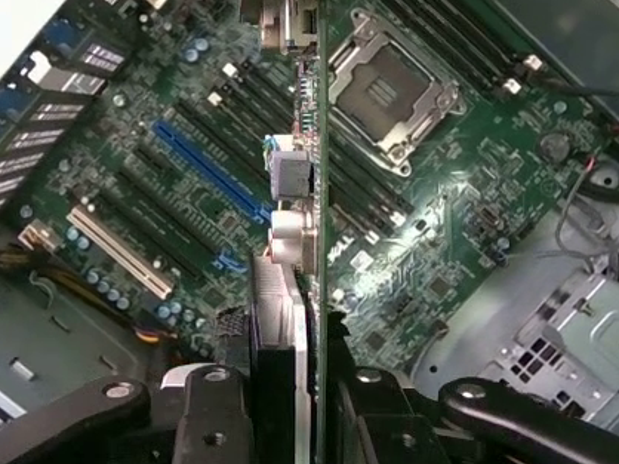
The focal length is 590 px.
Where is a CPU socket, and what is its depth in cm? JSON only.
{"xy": [388, 98], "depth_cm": 39.3}
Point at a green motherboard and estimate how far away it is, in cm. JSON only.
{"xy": [165, 160], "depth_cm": 39.6}
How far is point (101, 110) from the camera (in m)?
0.39
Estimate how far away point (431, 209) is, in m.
0.40
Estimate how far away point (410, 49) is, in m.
0.39
